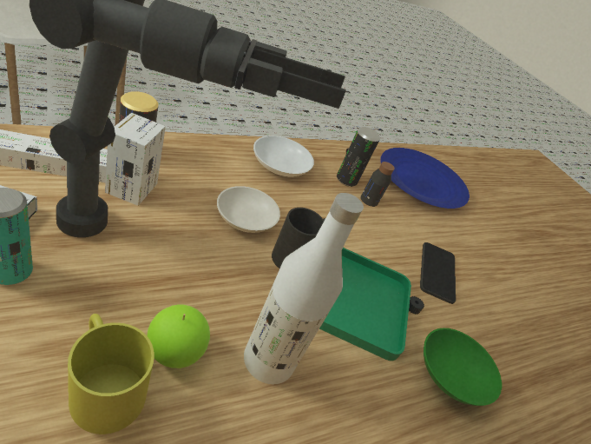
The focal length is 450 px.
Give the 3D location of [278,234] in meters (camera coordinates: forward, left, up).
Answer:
(0.839, 0.033, -0.022)

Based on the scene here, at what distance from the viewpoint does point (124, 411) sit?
0.49m

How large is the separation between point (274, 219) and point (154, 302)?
0.912 feet

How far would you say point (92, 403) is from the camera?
0.46m

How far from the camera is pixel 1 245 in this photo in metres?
0.54

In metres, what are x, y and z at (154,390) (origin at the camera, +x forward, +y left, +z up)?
(0.559, 0.176, -0.209)

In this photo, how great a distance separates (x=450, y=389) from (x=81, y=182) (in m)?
0.63

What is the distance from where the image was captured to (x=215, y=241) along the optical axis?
774mm

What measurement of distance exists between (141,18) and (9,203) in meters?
0.28

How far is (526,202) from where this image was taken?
1252 mm

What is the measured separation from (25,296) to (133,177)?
24.5 centimetres

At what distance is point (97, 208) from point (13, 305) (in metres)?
0.18

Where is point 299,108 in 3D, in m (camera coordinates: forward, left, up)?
(2.685, -0.026, 0.690)

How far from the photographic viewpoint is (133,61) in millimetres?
2476

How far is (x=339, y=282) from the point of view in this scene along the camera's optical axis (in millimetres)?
509

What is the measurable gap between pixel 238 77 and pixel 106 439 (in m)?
0.42

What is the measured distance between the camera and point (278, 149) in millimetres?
1036

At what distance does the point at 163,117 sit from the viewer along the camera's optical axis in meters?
2.16
